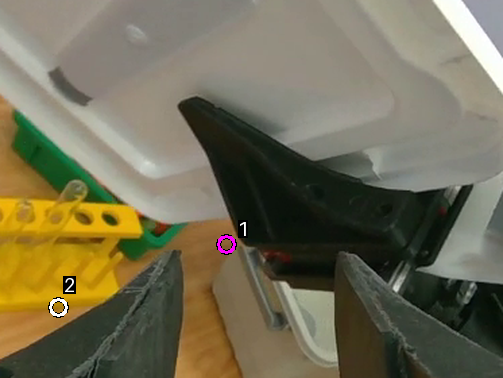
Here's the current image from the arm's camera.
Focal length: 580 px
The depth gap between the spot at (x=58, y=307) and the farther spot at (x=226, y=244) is 23.2 centimeters.
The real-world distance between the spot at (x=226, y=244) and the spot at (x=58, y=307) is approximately 29.3 centimeters.
